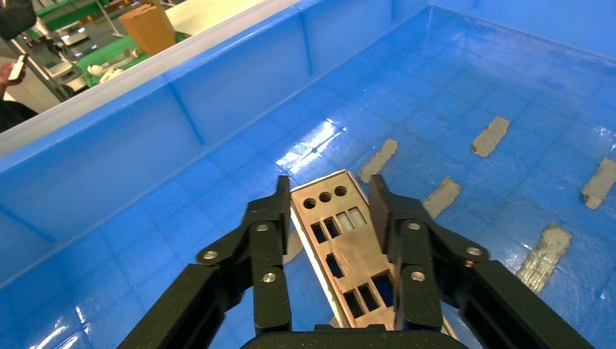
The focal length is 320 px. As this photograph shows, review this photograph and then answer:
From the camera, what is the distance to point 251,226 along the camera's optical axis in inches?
4.73

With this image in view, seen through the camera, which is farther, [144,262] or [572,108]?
[572,108]

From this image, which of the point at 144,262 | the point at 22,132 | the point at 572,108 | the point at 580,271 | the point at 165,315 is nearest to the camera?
the point at 165,315

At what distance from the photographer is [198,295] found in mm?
90

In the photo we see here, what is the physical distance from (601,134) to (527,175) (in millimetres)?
67

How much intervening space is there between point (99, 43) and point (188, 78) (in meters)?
3.464

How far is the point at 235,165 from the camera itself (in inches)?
9.21

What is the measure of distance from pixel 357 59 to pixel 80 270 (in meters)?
0.272

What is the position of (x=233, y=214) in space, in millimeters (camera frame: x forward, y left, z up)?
(208, 50, -24)

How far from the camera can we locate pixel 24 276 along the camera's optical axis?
0.199m

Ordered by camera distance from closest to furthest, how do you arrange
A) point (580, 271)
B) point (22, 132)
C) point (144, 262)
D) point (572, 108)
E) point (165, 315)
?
point (165, 315) < point (580, 271) < point (144, 262) < point (572, 108) < point (22, 132)

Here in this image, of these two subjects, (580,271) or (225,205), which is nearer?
(580,271)

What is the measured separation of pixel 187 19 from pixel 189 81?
1800 millimetres

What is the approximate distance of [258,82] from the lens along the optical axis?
0.796ft

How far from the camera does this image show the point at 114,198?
0.215 metres

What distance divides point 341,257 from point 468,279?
0.237ft

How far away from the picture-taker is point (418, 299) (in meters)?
0.085

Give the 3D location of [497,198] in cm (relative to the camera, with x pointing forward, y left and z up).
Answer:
(19.3, -11.6, -1.3)

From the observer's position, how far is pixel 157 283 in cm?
18.6

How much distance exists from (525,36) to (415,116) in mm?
152

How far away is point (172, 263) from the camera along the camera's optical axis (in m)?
0.192

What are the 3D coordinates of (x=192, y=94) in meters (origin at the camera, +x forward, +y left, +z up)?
(0.212, 0.078, 0.057)

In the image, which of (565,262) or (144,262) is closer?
(565,262)
